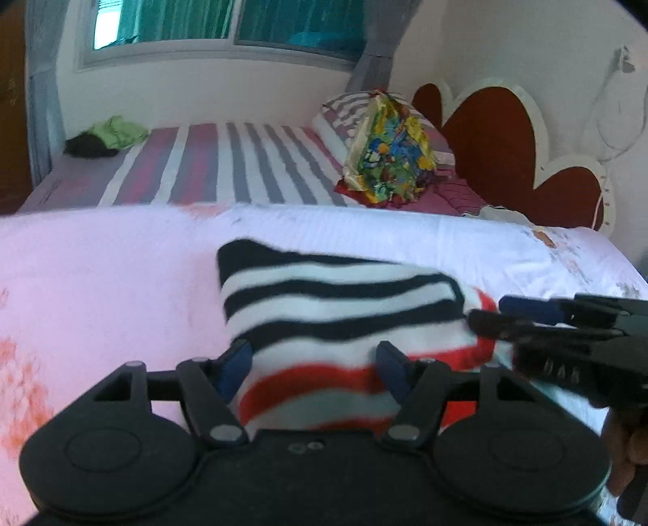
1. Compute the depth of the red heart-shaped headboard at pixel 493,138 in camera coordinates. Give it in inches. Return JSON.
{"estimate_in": 47.1}
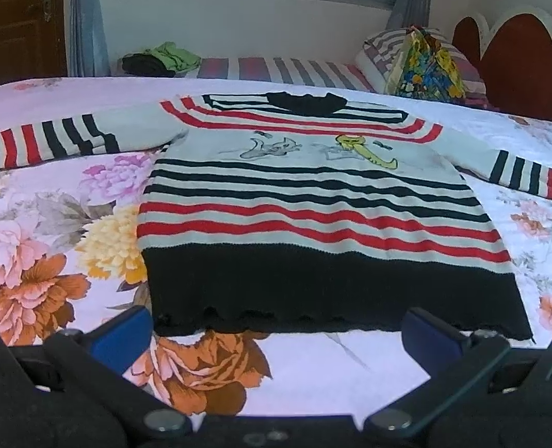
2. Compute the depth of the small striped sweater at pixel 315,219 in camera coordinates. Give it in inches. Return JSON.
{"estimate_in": 15.6}
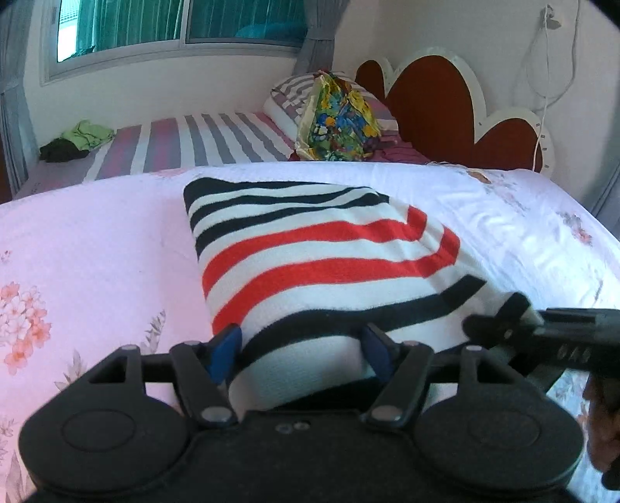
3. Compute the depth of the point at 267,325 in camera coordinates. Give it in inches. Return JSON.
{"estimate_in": 4.9}
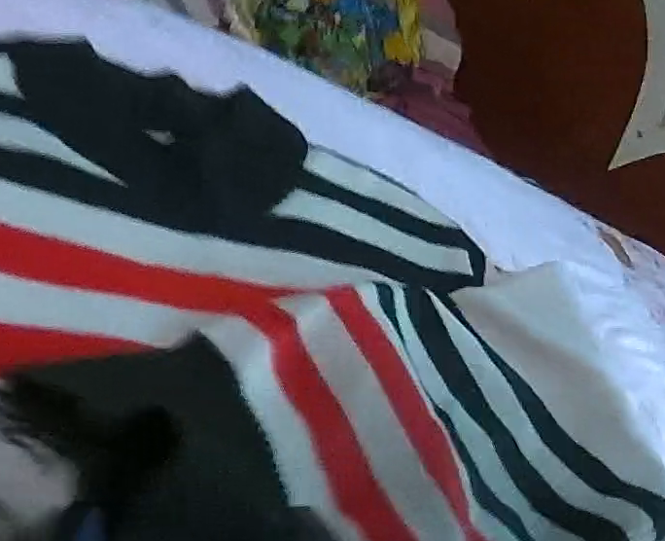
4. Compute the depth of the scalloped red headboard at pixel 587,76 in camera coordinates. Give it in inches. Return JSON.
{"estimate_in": 60.9}
